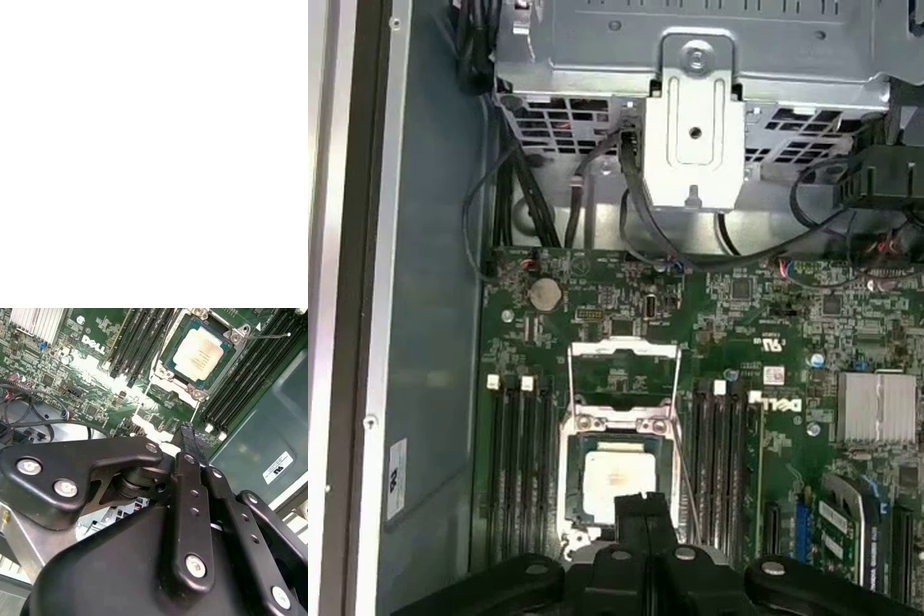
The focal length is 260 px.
Of the surface at (2, 538) and the whole chip located at (201, 354), the camera is closer to the surface at (2, 538).
The z-distance from the camera to the surface at (64, 537) is 7 cm.
Relative to the surface at (194, 553), the surface at (240, 374) is further back by 21 cm.
Of the surface at (272, 442) and the surface at (192, 403), the one in front from the camera's view is the surface at (272, 442).
Looking through the camera, the surface at (156, 560) is about 7 cm away.
The distance from the whole chip located at (201, 354) to the surface at (272, 442) is 12 cm.
